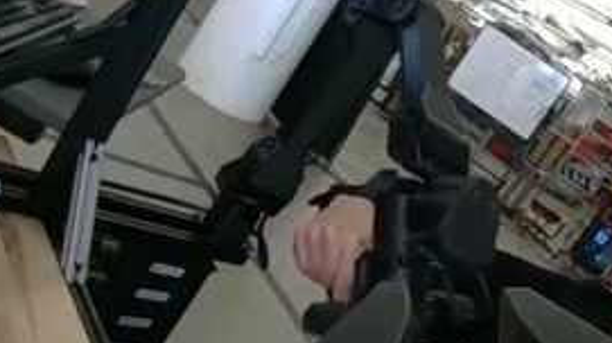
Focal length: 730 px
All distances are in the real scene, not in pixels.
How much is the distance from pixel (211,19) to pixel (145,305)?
9.5 feet

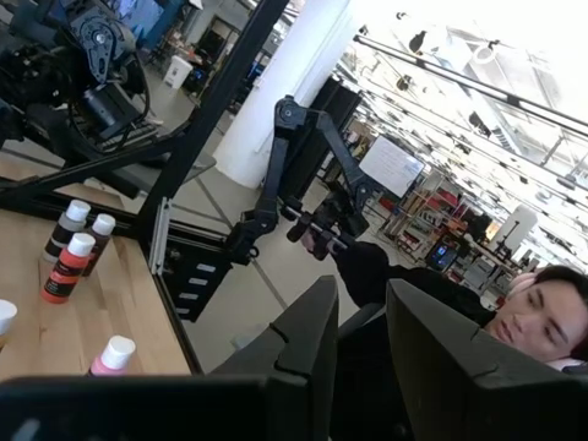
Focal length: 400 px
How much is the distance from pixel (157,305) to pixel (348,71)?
14.0 feet

